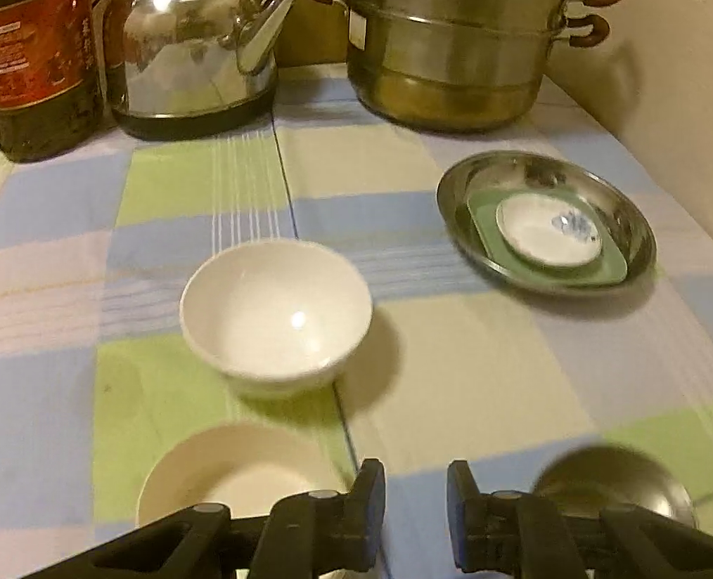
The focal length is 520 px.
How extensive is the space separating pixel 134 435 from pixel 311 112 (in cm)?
46.4

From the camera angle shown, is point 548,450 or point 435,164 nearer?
point 548,450

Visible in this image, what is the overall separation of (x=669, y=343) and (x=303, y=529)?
1.386 ft

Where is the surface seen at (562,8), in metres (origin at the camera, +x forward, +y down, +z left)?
(0.520, -0.338, -0.228)

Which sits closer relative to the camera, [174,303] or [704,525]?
[704,525]

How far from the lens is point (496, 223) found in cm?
46.9

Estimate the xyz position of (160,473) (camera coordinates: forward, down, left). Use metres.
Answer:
(0.264, 0.098, 0.111)

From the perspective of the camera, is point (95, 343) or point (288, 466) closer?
point (288, 466)

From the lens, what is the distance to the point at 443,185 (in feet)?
1.575

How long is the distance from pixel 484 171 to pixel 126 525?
0.445 m

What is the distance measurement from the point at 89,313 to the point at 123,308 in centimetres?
3.1

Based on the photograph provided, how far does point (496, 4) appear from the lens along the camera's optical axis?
49.3cm

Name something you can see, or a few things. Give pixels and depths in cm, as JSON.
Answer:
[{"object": "tall stacked steel steamer pot", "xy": [453, 32], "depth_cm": 51.8}, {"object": "wide round steel plate", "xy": [636, 223], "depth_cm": 46.4}, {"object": "shiny steel kettle", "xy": [196, 40], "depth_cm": 52.9}, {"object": "red label", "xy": [34, 46], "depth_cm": 46.4}, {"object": "cream bowl", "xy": [221, 474], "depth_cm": 30.5}, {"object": "square green plate", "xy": [614, 268], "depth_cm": 44.6}]

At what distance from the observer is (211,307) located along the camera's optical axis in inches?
13.91

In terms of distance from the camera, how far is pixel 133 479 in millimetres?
305

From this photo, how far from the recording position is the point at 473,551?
0.091m

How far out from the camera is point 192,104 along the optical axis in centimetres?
57.1

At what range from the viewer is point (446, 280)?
441 millimetres
